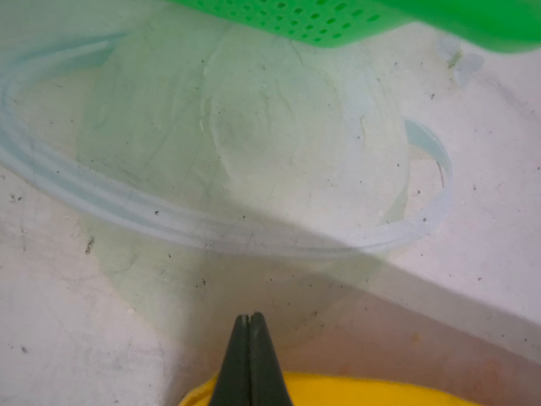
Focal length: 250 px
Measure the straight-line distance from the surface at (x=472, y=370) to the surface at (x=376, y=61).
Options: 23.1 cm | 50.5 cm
23.1 cm
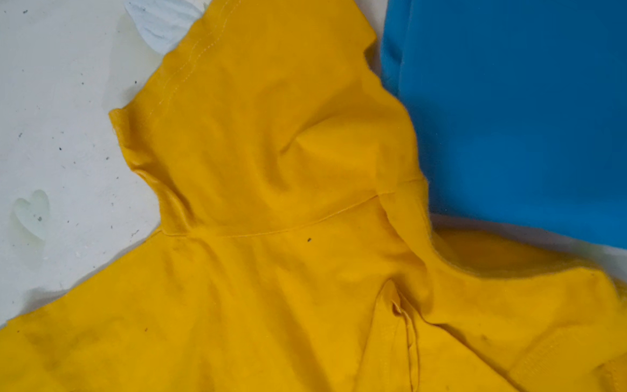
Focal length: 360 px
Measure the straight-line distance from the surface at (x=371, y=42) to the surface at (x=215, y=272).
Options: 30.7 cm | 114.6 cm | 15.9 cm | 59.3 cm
15.9 cm
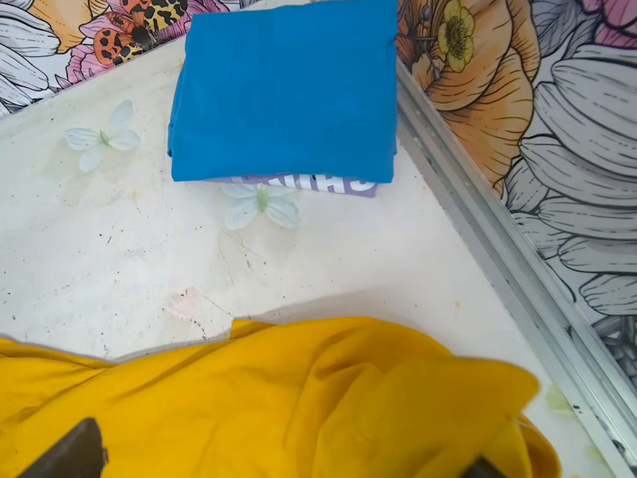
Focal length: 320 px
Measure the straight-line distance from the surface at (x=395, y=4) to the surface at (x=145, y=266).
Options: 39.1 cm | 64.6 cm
39.1 cm
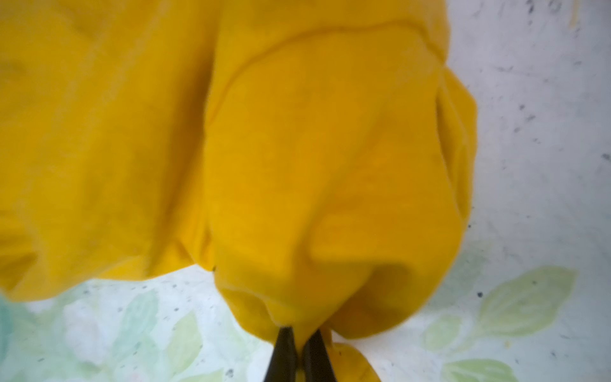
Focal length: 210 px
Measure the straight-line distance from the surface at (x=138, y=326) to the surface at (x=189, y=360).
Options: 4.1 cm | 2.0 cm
4.1 cm
